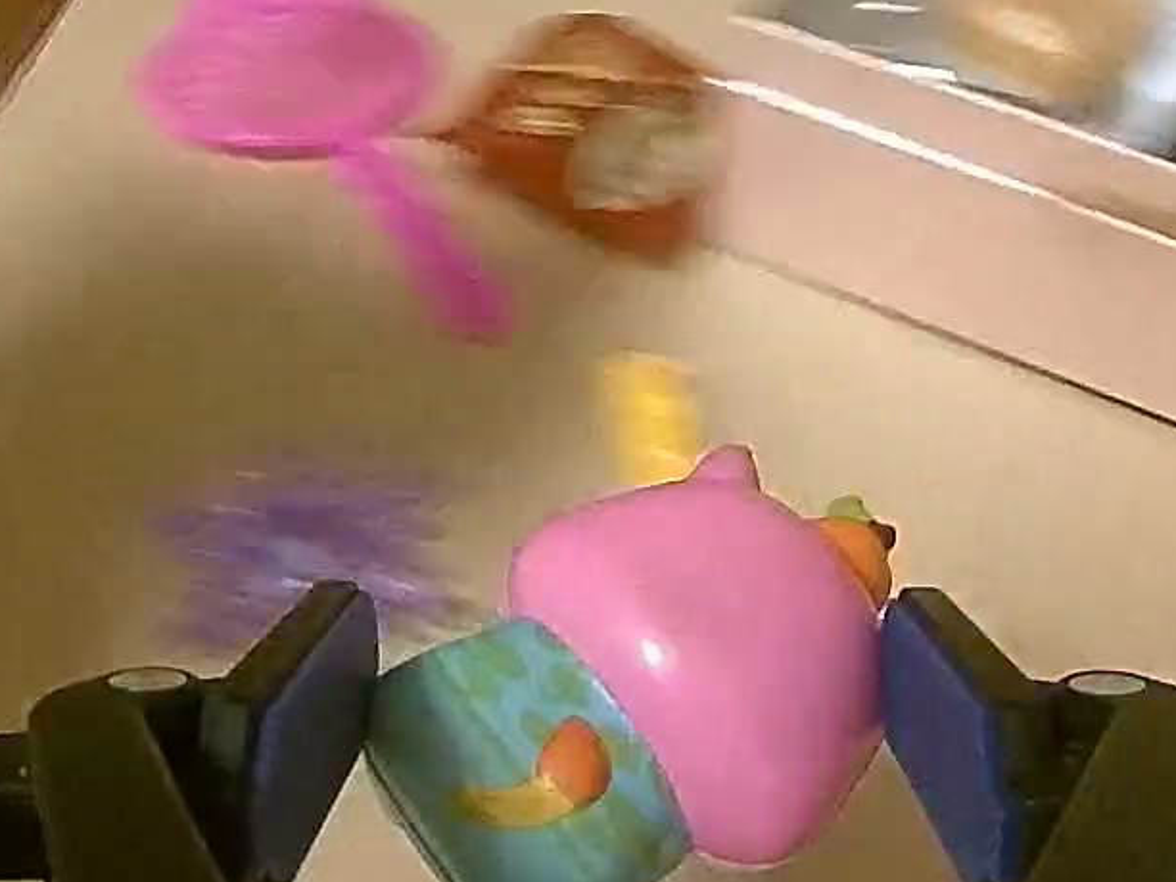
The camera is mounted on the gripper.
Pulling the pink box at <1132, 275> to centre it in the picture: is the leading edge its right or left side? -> Left.
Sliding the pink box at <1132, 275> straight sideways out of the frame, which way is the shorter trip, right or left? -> Right.
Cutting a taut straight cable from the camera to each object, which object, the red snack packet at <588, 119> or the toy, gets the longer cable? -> The red snack packet.
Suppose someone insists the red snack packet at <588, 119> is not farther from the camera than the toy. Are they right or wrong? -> Wrong.
